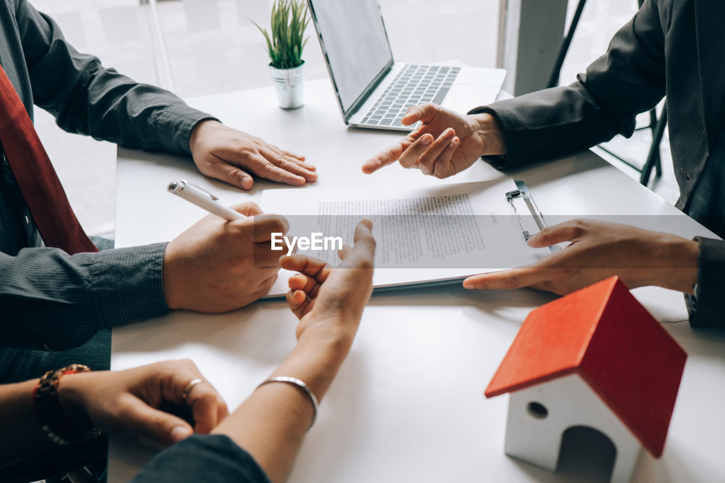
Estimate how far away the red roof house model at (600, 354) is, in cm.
38.7
